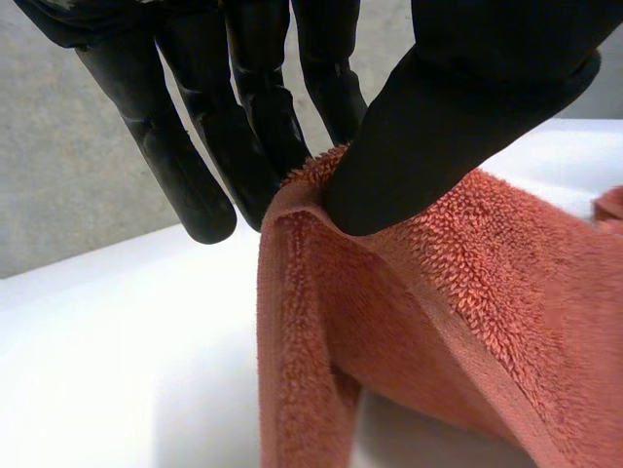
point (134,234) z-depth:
67.9 cm
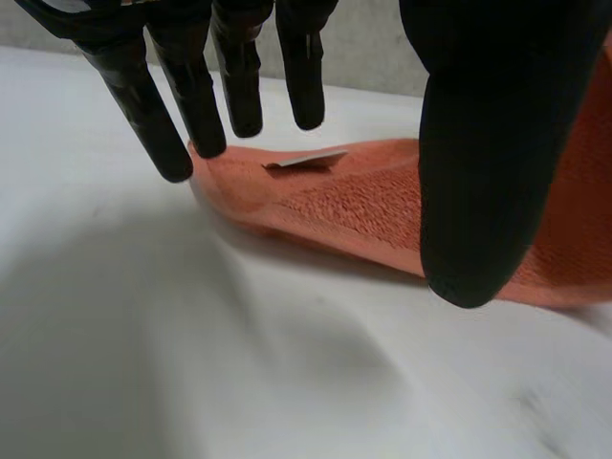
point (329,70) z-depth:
74.5 cm
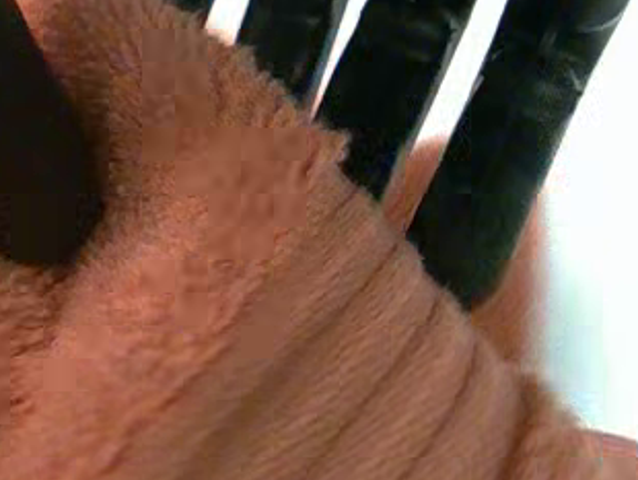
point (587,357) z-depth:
38.6 cm
